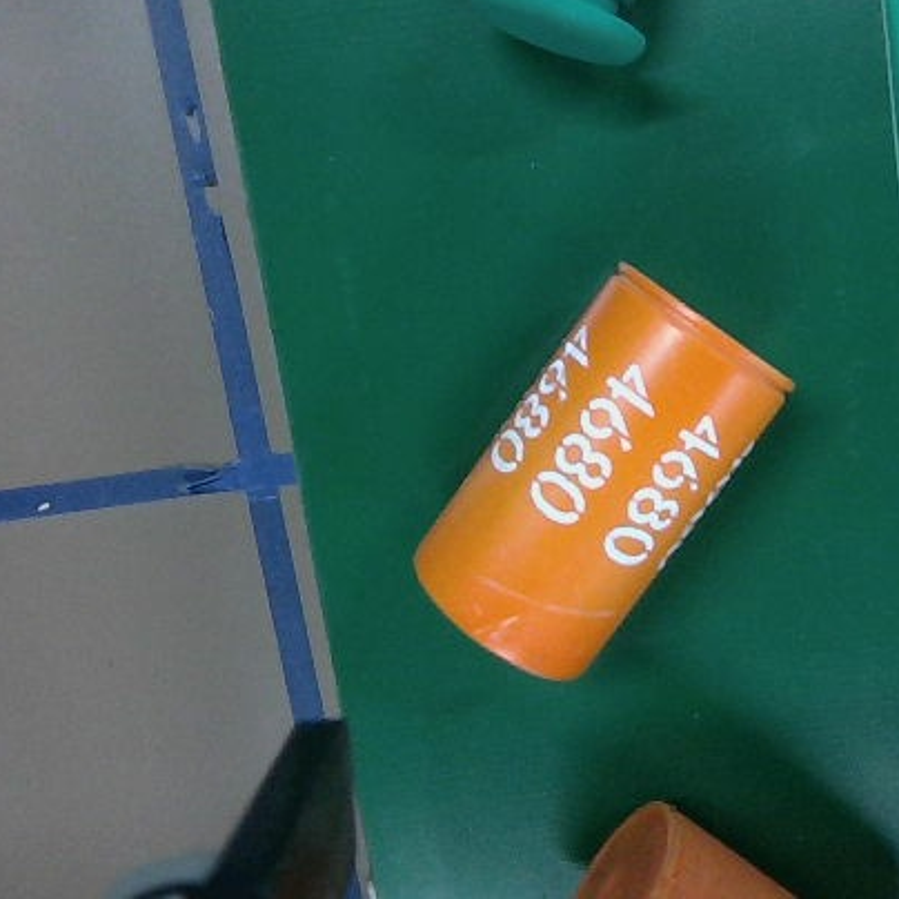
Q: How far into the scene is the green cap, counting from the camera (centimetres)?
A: 20.6 cm
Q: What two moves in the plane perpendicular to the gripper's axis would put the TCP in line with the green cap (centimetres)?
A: 1.9 cm left, 12.3 cm up
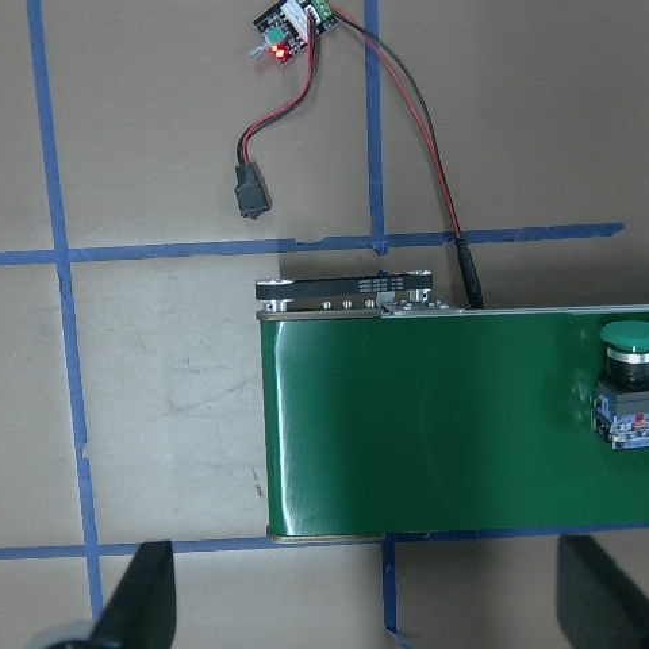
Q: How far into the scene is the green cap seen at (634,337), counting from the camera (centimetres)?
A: 39.2 cm
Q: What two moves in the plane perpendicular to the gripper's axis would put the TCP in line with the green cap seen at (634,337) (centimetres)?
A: 18.8 cm right, 2.4 cm up
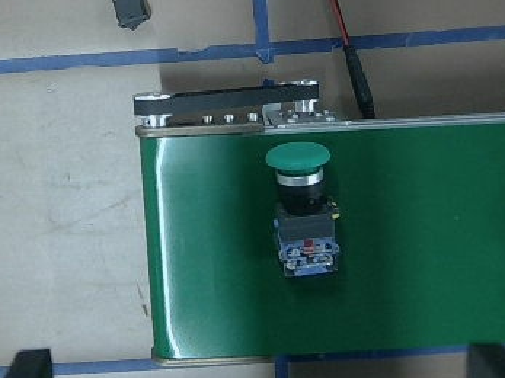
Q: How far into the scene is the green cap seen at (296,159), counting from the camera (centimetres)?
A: 41.5 cm
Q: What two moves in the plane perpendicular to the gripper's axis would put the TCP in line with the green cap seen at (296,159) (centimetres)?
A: 4.4 cm right, 0.4 cm up
